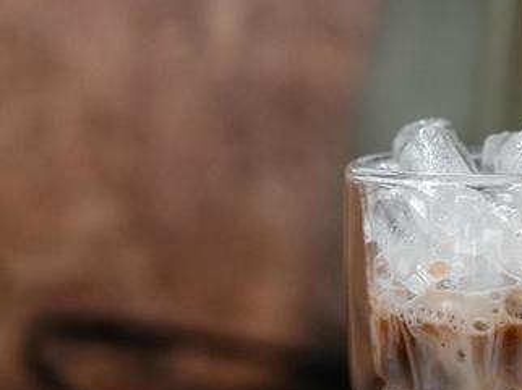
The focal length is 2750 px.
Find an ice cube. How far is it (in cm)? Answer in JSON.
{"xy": [459, 241], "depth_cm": 55.2}
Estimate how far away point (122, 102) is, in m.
0.918
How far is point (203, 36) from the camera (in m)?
0.939
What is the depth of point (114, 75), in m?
0.915
